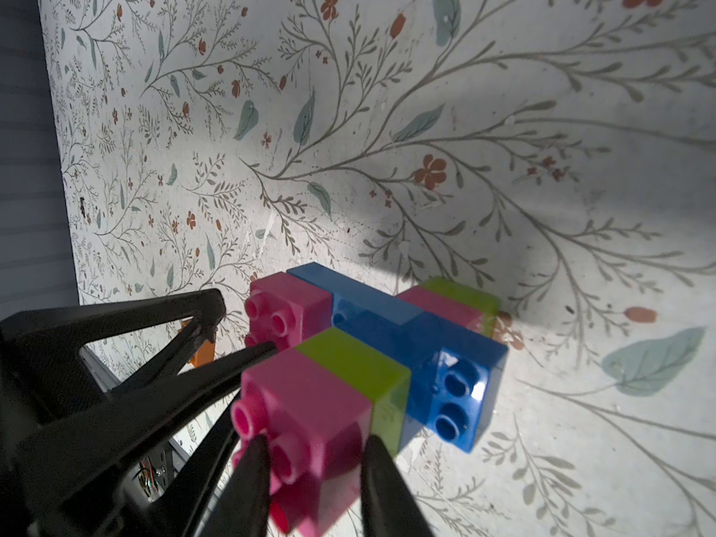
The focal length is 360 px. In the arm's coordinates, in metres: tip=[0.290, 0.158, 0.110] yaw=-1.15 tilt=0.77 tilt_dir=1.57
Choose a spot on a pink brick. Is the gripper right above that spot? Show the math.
Pink brick: pixel (311, 408)
Spot straight below the gripper: (323, 454)
Gap right in the picture ≈ 0.000 m
Gap up in the picture ≈ 0.015 m
Picture right, in the arm's axes = (cos(yaw), sin(yaw)) = (cos(-1.15), sin(-1.15)) = (0.408, -0.913)
Picture up, in the arm's axes = (-sin(yaw), cos(yaw)) = (0.913, 0.408)
Move = gap right * picture right + gap up * picture up = 0.000 * (0.408, -0.913) + 0.015 * (0.913, 0.408) = (0.014, 0.006) m
New position = tip + move = (0.290, 0.158) + (0.014, 0.006) = (0.304, 0.164) m
Distance to move = sqrt(0.014^2 + 0.006^2) = 0.015 m
Lined up (within 0.02 m)? 0.015 < 0.02, so yes
